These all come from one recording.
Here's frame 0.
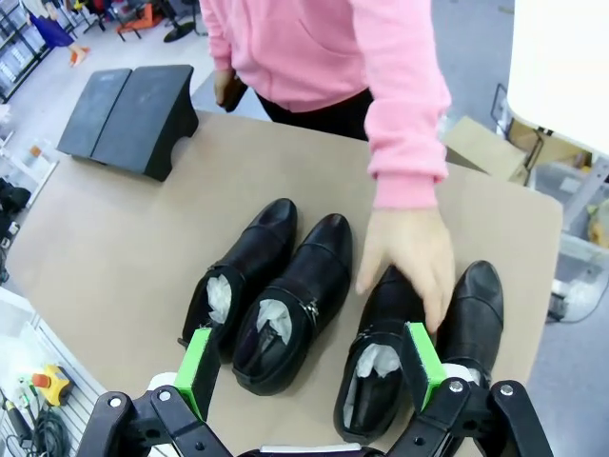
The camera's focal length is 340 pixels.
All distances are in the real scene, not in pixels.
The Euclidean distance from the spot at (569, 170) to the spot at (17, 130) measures 5.403 meters.
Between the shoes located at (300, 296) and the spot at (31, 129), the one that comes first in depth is the shoes located at (300, 296).
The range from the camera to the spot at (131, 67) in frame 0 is 2.912 meters.
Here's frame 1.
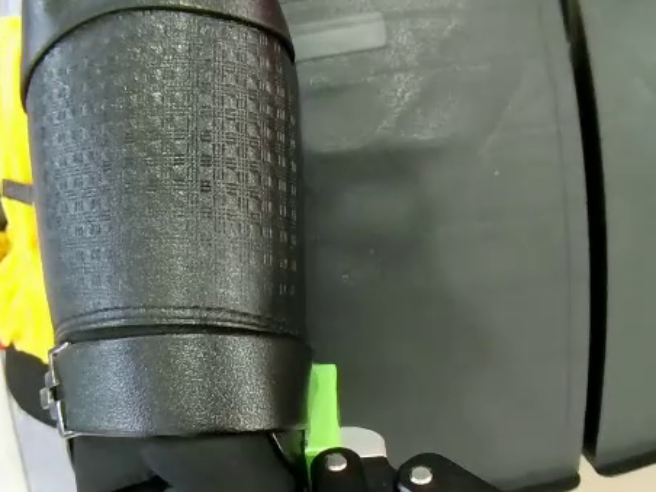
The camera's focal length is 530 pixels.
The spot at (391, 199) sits 0.208 meters from the camera.
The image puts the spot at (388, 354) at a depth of 0.225 meters.
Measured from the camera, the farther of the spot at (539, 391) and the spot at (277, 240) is the spot at (539, 391).
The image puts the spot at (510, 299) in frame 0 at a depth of 0.418 meters.
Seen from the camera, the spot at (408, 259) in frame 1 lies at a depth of 0.214 meters.
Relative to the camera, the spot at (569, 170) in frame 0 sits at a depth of 1.213 meters.
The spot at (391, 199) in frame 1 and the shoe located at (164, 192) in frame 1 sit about 0.125 meters from each other.
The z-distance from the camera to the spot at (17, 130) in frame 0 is 3.214 meters.
